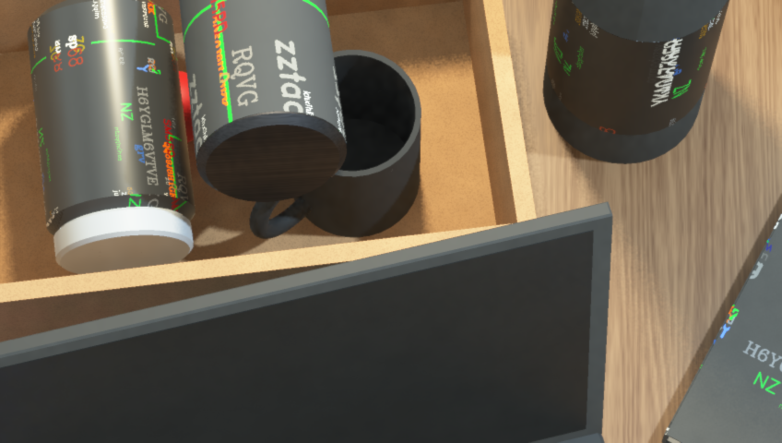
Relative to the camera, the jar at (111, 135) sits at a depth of 126 centimeters.
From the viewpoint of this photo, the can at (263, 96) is 119 centimeters away.
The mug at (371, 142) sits 136 centimeters from the camera.
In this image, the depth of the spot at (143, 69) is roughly 127 centimeters.
